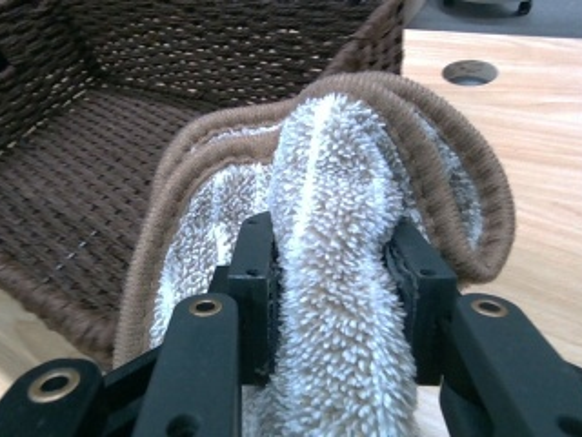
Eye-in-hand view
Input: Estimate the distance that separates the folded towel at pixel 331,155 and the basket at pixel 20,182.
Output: The vector from the folded towel at pixel 331,155 to the basket at pixel 20,182 has a length of 15.0 in.
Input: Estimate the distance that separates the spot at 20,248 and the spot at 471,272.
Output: The vector from the spot at 20,248 to the spot at 471,272 has a length of 12.9 in.
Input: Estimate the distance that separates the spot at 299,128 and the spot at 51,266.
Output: The vector from the spot at 299,128 to the spot at 51,266 has a length of 10.6 in.
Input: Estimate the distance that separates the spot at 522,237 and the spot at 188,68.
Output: The vector from the spot at 522,237 to the spot at 188,68 has a length of 13.1 in.
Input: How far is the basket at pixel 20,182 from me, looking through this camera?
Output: From the viewpoint of this photo, the basket at pixel 20,182 is 14.4 in away.
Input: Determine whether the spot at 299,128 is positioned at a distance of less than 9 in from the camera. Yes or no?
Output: yes
